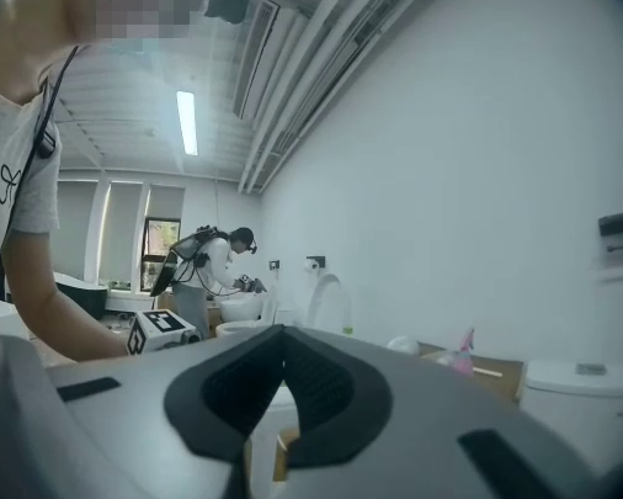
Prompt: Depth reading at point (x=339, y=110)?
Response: 46.3 in.

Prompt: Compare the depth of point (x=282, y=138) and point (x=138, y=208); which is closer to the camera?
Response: Pretty sure it's point (x=282, y=138).

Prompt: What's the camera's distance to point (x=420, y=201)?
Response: 28.7 in or so.

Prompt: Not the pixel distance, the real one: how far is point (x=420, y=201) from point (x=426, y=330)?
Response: Roughly 21.4 in.

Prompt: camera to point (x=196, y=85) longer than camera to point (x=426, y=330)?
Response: yes

